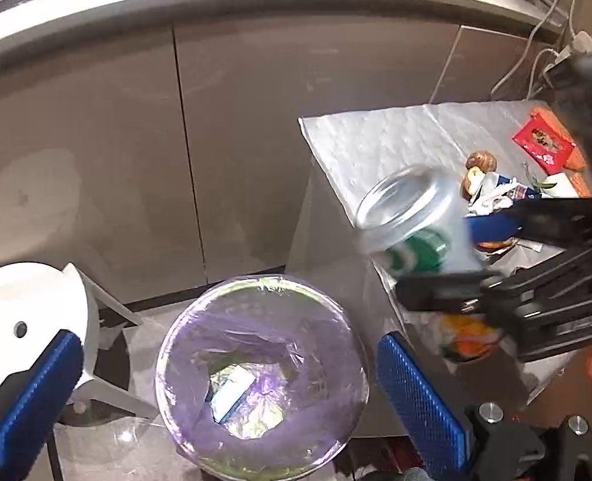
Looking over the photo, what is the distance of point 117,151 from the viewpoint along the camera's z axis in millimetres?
454

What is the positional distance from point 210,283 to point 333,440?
0.629 meters

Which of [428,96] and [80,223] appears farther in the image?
[428,96]

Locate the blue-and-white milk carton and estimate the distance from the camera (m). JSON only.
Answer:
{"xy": [230, 388], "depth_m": 0.534}

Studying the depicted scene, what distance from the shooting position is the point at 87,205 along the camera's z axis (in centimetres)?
51.8

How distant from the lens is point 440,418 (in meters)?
0.079

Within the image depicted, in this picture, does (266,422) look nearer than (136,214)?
Yes

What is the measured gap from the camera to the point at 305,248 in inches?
23.96

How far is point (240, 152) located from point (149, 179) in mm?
153

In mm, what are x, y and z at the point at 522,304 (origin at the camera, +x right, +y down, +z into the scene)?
(85, 23, 114)

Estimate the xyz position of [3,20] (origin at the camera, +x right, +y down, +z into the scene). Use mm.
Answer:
(-318, -259, 253)

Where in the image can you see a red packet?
(544, 142)

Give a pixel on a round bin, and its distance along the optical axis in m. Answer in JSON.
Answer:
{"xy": [177, 333], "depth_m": 0.424}

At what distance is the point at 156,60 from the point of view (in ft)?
1.193

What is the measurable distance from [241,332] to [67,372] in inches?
16.36

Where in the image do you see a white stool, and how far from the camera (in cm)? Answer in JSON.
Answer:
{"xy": [24, 321], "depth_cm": 49.6}

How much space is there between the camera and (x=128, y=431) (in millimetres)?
798

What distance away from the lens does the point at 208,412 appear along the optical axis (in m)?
0.459

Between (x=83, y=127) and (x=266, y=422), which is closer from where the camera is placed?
(x=83, y=127)

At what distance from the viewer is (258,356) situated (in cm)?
53.6

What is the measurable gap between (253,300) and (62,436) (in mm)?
781
